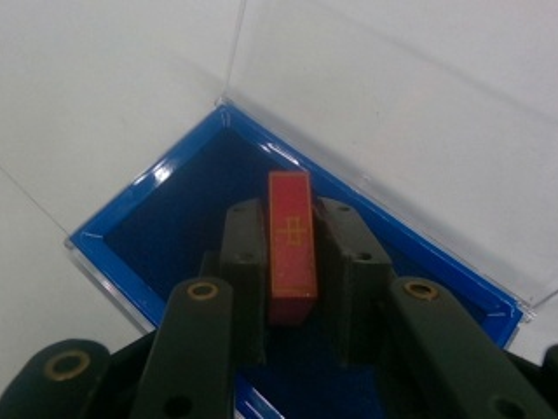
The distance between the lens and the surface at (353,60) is 19.4 centimetres.
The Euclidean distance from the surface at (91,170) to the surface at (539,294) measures 18.6 centimetres.
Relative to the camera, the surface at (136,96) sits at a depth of 18.0 centimetres.
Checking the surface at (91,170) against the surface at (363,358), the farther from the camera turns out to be the surface at (91,170).
